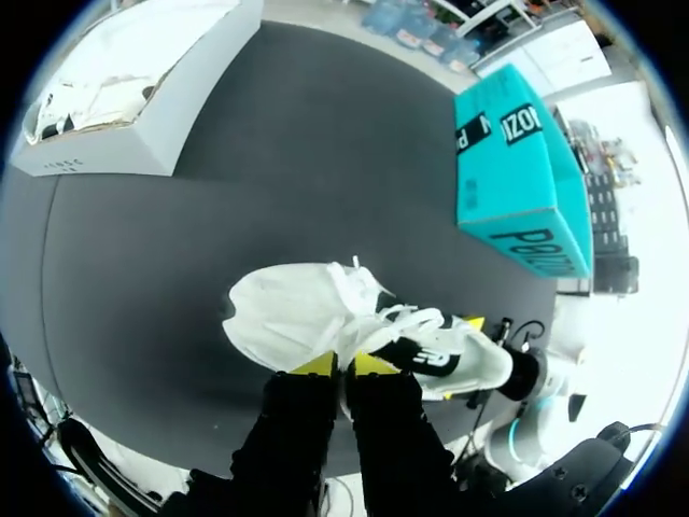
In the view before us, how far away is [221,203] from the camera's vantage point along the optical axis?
19.2cm

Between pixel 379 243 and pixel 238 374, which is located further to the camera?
pixel 379 243

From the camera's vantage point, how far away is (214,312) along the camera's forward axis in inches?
7.47

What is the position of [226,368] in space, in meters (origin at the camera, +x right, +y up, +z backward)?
(-0.121, -0.106, -0.192)

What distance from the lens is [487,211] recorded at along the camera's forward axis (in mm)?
245

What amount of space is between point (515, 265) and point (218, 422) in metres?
0.556

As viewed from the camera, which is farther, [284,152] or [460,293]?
[460,293]

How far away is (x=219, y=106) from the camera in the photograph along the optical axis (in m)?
0.184

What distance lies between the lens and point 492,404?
37.0cm

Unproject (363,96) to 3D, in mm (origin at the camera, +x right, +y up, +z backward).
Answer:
(25, 230, -249)

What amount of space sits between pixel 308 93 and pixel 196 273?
9.62 inches

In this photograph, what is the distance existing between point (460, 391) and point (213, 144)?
0.385 m

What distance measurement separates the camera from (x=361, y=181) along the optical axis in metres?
0.246

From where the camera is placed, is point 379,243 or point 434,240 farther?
point 434,240

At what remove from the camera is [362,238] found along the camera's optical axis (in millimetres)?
245

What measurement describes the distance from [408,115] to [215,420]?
1.553 feet

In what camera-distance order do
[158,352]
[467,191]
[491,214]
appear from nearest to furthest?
[158,352]
[491,214]
[467,191]

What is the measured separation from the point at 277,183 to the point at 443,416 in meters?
0.426

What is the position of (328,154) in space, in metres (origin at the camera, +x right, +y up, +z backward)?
(-0.018, 0.122, -0.232)

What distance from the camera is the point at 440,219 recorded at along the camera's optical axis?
0.948ft

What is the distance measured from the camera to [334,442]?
232mm

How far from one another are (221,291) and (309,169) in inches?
6.00

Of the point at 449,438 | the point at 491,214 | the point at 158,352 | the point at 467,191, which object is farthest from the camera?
the point at 449,438
